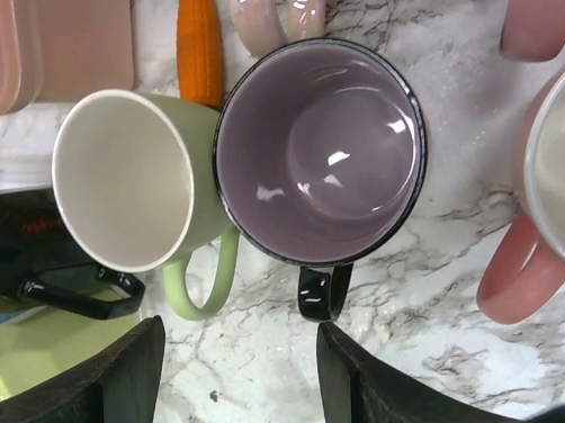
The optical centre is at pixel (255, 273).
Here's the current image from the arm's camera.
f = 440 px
**Position of the pink mug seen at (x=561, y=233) w.r.t. the fingertips, camera axes x right, y down, z forward, in mm.**
(103, -32, -11)

